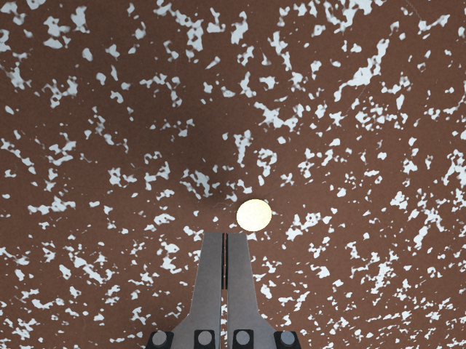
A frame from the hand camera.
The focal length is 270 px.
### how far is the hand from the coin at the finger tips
The coin is 1.3 in away.

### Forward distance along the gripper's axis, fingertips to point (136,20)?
I'd say 1.8 in.

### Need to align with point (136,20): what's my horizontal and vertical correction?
It needs 1.7 in to the left and 4.0 in up.

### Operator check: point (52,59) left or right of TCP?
Left, no doubt.

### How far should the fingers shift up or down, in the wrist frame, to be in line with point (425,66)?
Around 3.2 in up, I think.

